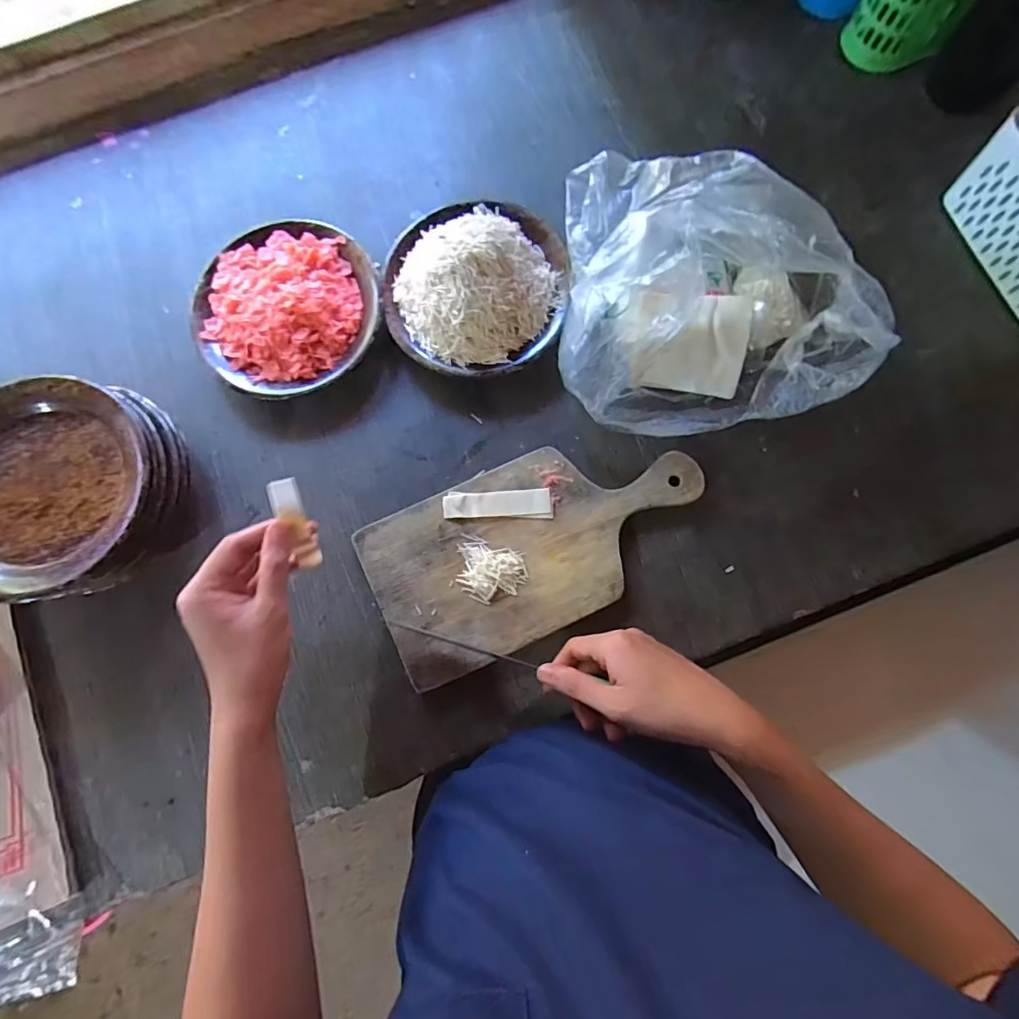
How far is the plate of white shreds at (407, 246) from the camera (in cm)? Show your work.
Opposite edges: (382, 289), (568, 289)
Physical size ≈ 18.0 cm
Size in the image = 568 - 382 = 186 px
Focal length ≈ 510 px
Distance = focal length × physical size / size in the image = 510 × 18.0 / 186 = 49.4 cm
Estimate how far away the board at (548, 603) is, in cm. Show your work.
Opposite edges: (381, 615), (700, 467)
Physical size ≈ 32.6 cm
Size in the image = √((700 - 381)² + (615 - 467)²) = 352 px
Distance = focal length × physical size / size in the image = 510 × 32.6 / 352 = 47.2 cm
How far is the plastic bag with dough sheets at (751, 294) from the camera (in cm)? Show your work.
Opposite edges: (561, 339), (900, 339)
Physical size ≈ 30.3 cm
Size in the image = 900 - 561 = 339 px
Distance = focal length × physical size / size in the image = 510 × 30.3 / 339 = 45.6 cm
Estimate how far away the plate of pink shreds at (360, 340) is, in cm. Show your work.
Opposite edges: (190, 315), (382, 315)
Physical size ≈ 19.0 cm
Size in the image = 382 - 190 = 192 px
Distance = focal length × physical size / size in the image = 510 × 19.0 / 192 = 50.5 cm
